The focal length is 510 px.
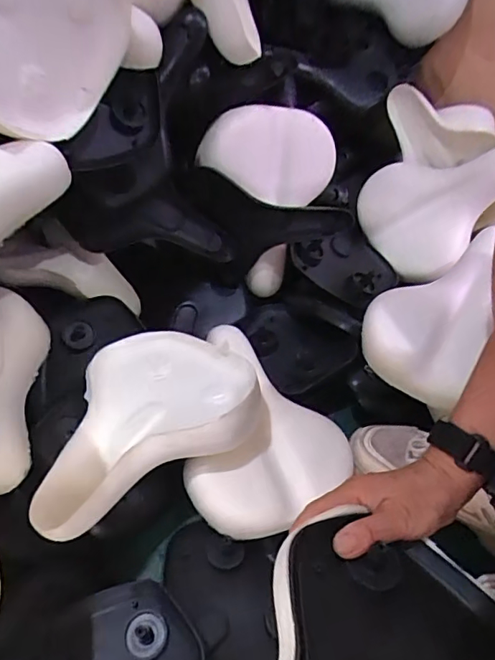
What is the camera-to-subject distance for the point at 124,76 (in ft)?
1.670

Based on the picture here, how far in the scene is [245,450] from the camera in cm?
54.5

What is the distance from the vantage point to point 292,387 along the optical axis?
64.1 cm

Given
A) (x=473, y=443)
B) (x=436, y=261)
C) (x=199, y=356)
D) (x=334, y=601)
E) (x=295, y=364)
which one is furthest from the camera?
(x=436, y=261)

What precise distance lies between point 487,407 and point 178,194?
1.458 ft

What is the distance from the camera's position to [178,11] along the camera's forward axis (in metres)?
0.545

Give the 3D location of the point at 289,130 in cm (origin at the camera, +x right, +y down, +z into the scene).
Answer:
(5.4, -25.7, 66.1)

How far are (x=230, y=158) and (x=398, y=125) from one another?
0.993 feet

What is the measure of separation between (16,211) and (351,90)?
1.969 ft

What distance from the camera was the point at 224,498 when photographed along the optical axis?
1.715ft

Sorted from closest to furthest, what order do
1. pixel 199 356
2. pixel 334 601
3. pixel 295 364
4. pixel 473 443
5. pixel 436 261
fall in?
pixel 334 601
pixel 473 443
pixel 199 356
pixel 295 364
pixel 436 261

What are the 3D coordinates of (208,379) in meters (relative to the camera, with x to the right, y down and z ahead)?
(-0.044, 0.056, 0.571)

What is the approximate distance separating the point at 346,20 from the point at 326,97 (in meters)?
0.120

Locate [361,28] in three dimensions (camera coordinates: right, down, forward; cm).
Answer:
(18.2, -48.4, 82.2)

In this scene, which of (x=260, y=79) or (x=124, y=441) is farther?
(x=260, y=79)

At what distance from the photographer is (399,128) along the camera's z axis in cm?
78.4

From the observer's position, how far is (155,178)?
63.2 cm

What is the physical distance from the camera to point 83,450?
49.1 centimetres

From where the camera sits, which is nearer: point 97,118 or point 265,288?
point 97,118

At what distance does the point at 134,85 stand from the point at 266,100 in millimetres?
243

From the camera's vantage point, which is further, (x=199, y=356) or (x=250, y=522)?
(x=199, y=356)

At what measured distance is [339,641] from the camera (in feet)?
1.068

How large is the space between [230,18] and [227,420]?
41.5cm
